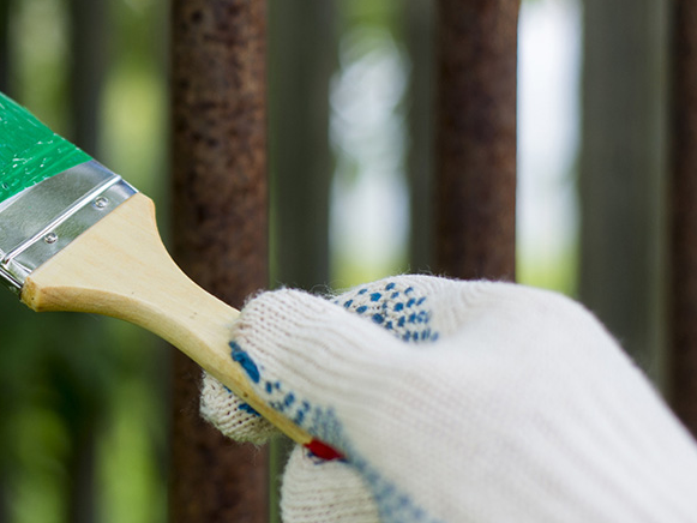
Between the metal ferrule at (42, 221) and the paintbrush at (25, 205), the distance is 0.7 centimeters.
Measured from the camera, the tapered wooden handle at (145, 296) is 42.8 centimeters away.
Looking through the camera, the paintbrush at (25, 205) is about 43.8 centimeters away.
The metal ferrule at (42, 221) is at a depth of 43.7 centimeters.
